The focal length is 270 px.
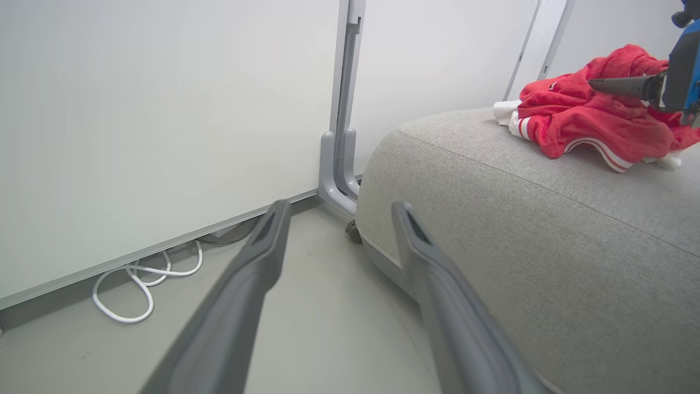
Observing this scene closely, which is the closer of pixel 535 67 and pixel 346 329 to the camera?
pixel 346 329

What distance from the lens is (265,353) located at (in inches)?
16.82

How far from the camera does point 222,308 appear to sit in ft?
0.207

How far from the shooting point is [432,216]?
38.6cm

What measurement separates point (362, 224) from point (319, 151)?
26.2cm

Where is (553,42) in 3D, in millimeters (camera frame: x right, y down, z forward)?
(856, -616, 1088)

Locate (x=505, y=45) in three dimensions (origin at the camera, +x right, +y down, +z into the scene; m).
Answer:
(0.626, -0.579, 1.055)

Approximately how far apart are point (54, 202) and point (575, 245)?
67.2 cm

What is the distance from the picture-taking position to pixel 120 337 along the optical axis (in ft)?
1.379

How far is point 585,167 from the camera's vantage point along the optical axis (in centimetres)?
30.6

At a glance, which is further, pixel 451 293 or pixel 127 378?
pixel 127 378

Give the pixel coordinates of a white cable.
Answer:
[137,285]

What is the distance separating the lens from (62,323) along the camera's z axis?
1.387 feet

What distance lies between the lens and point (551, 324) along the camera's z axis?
292 mm

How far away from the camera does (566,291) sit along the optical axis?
0.899 ft

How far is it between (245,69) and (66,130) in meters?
0.274

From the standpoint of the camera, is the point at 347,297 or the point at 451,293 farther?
the point at 347,297

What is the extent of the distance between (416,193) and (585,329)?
0.241 meters

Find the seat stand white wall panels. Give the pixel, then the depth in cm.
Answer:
(164, 110), 41.9 cm

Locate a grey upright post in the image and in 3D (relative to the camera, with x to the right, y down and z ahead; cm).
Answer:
[342, 137], at (-2.1, -14.0, 72.7)
